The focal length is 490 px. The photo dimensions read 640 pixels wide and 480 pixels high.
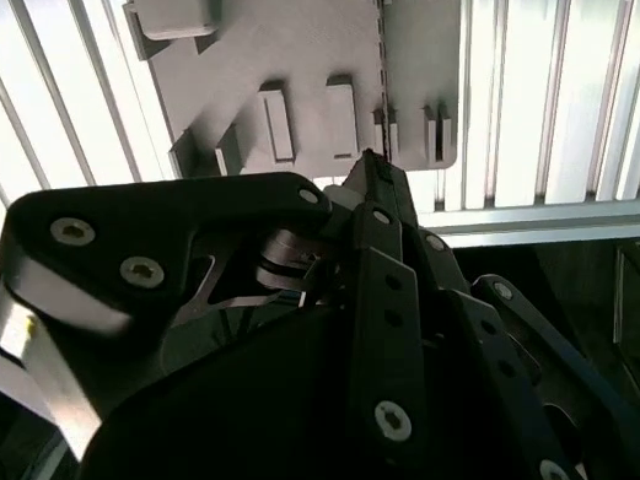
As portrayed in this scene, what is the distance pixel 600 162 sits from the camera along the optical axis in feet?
1.167

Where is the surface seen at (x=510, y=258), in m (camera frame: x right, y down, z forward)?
(0.520, 0.050, 1.308)

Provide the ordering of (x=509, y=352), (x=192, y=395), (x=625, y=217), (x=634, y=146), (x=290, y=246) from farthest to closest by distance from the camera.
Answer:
(x=625, y=217), (x=634, y=146), (x=290, y=246), (x=509, y=352), (x=192, y=395)

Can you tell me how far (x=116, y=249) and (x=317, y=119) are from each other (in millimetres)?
283

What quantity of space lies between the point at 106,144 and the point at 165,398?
36.0cm

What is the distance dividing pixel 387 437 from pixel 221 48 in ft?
1.018

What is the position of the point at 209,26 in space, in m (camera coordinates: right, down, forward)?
(-0.043, -0.083, 0.186)

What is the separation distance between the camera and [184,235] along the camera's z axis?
88 mm

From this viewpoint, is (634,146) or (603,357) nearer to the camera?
(634,146)

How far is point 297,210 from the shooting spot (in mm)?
110

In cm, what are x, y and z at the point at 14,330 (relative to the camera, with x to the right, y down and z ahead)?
(-5.0, 1.5, 8.2)

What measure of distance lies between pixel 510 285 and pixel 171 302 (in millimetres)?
88

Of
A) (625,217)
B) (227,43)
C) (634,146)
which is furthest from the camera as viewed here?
(625,217)

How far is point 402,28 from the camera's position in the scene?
30.6cm

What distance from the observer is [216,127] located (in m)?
0.357

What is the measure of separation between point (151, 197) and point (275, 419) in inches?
1.88

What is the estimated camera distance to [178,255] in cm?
8.4

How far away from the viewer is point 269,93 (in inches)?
12.88

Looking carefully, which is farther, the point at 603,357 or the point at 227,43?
the point at 603,357

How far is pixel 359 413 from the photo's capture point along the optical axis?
0.216ft

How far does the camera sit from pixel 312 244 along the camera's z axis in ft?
0.377

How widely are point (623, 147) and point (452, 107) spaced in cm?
13.6

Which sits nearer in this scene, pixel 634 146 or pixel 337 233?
pixel 337 233
